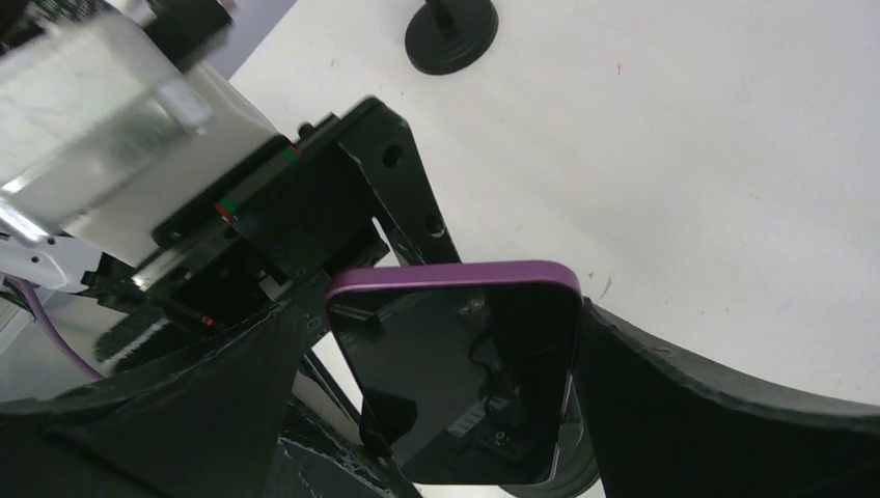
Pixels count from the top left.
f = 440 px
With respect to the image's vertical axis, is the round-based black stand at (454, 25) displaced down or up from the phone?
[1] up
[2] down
[1]
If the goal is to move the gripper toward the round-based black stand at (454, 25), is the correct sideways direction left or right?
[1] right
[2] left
[1]
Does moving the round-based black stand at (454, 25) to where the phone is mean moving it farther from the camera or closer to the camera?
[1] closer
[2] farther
[1]
